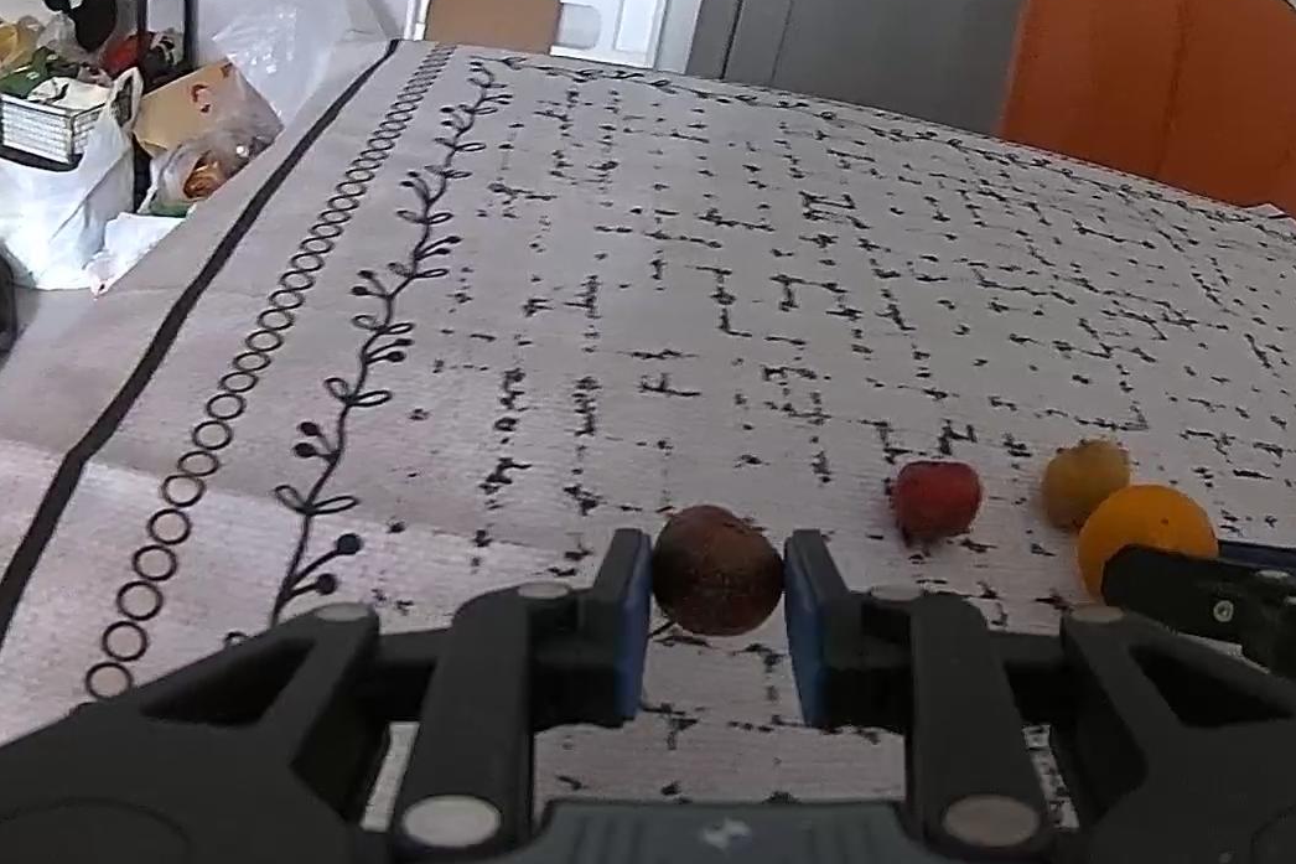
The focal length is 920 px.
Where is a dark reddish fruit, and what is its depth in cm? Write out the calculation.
Pixel: (715, 570)
Edge pixels: (718, 507), (718, 635)
Size in pixels = 635 − 507 = 128 px
Physical size ≈ 2.0 cm
Depth = focal length × physical size ÷ size in pixels = 920 × 2.0 ÷ 128 = 14.4 cm
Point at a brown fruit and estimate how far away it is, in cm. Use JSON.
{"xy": [1093, 470], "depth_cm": 25.3}
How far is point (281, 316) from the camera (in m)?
0.255
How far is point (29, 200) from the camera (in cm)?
121.6
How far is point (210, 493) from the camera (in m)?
0.193
